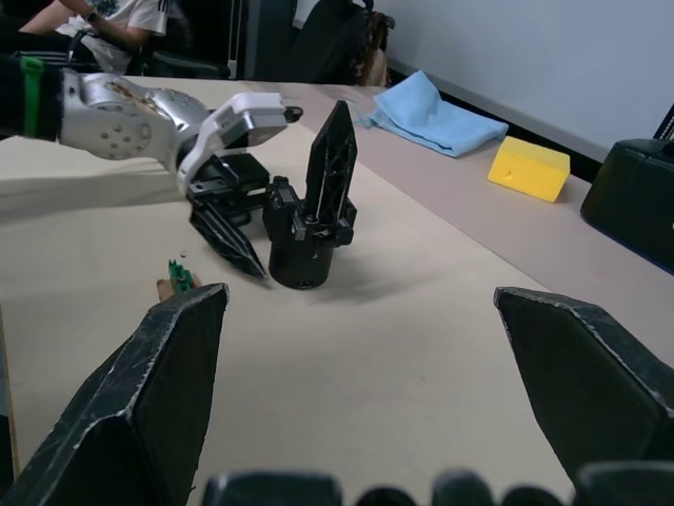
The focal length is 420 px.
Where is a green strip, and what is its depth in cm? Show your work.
Location: (32, 65)
Edge pixels: (32, 58), (32, 137)
Span in the image = 137 − 58 = 79 px
Physical span ≈ 5.4 cm
Distance = focal length × physical span / span in the image = 420 × 5.4 / 79 = 28.7 cm
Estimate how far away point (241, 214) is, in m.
0.342
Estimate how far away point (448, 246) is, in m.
0.401
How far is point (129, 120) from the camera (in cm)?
31.8
